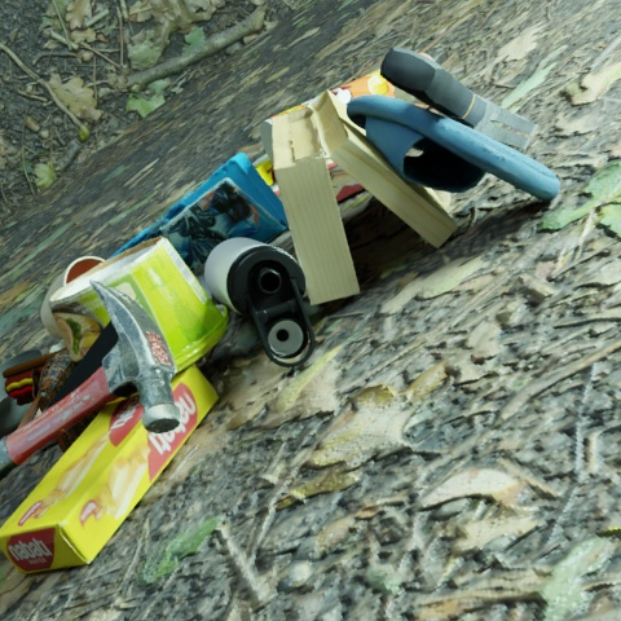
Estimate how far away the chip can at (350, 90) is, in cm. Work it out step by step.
Opposite edges: (264, 157), (407, 94)
True size across the view ≈ 17.8 cm
Size in the image = √((407 − 264)² + (157 − 94)²) = 156 px
Focal length ≈ 1190 px
Distance from the camera = focal length × true size / size in the image = 1190 × 17.8 / 156 = 135.8 cm
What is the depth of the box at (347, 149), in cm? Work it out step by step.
Opposite edges: (271, 117), (358, 292)
True size across the view ≈ 17.9 cm
Size in the image = √((358 − 271)² + (292 − 117)²) = 195 px
Distance from the camera = focal length × true size / size in the image = 1190 × 17.9 / 195 = 109.2 cm
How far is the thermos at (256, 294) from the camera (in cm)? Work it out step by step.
Opposite edges: (214, 247), (311, 351)
True size across the view ≈ 12.6 cm
Size in the image = √((311 − 214)² + (351 − 247)²) = 142 px
Distance from the camera = focal length × true size / size in the image = 1190 × 12.6 / 142 = 105.6 cm
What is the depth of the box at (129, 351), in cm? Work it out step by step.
Opposite edges: (162, 240), (162, 438)
True size across the view ≈ 19.8 cm
Size in the image = 438 − 240 = 198 px
Distance from the camera = focal length × true size / size in the image = 1190 × 19.8 / 198 = 119.0 cm
